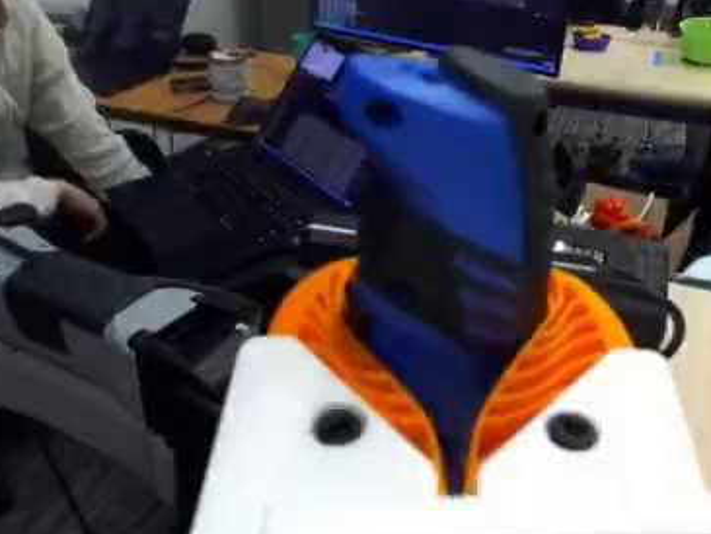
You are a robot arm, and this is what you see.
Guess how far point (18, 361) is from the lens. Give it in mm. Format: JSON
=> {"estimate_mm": 492}
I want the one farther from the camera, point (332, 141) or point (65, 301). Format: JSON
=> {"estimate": "point (332, 141)"}
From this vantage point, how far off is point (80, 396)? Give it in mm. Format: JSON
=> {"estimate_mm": 468}
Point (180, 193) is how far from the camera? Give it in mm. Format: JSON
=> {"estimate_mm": 1051}
